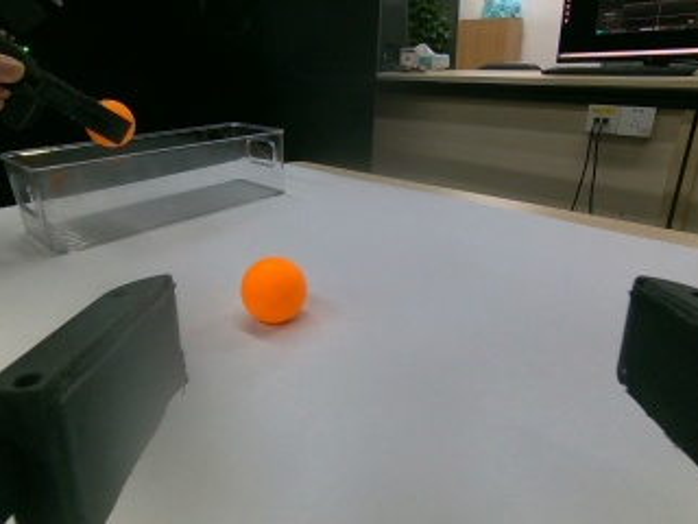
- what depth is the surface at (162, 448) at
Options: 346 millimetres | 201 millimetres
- 201 millimetres
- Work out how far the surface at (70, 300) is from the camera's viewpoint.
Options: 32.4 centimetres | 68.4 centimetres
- 32.4 centimetres
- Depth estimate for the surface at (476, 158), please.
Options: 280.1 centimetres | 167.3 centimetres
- 167.3 centimetres
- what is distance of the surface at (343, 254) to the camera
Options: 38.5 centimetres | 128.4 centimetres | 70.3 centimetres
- 38.5 centimetres
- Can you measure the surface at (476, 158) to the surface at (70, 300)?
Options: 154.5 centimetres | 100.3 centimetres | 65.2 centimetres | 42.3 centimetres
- 154.5 centimetres
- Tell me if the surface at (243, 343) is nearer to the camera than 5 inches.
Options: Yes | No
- No
